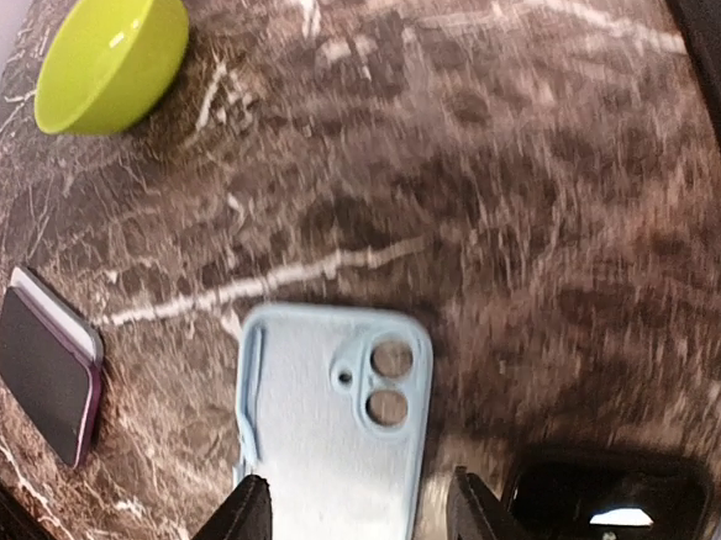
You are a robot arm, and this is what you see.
Let me know the depth of point x=54, y=491. Answer: 22.9 centimetres.
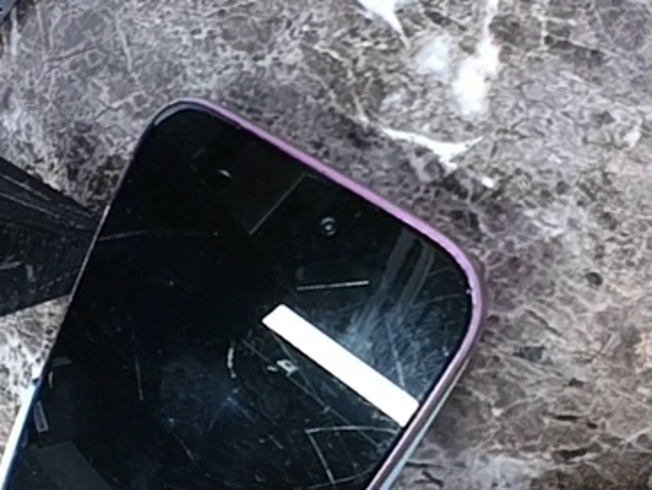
Let me know the depth of point x=175, y=313. Answer: 10.4 centimetres.
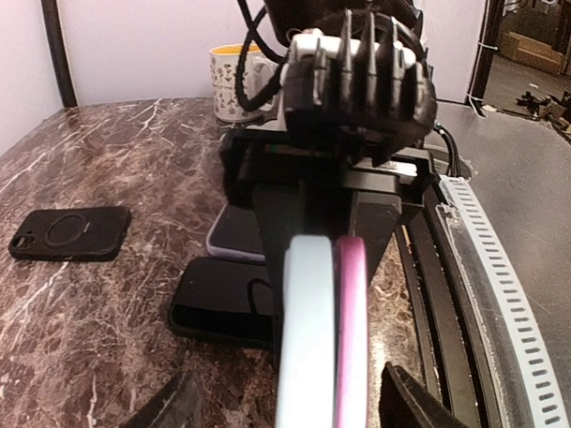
Let me know the depth of point x=111, y=193. Answer: 36.6 centimetres.
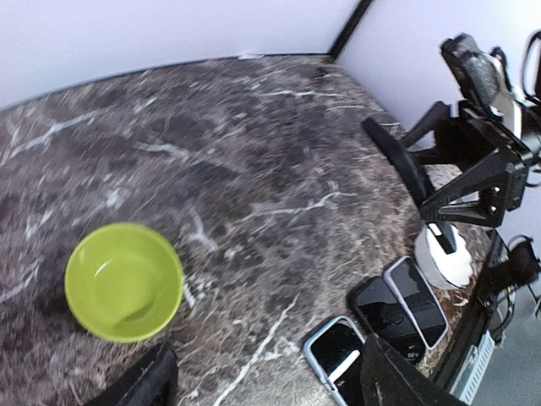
Let me know the depth of point x=139, y=307. Answer: 26.5 centimetres.
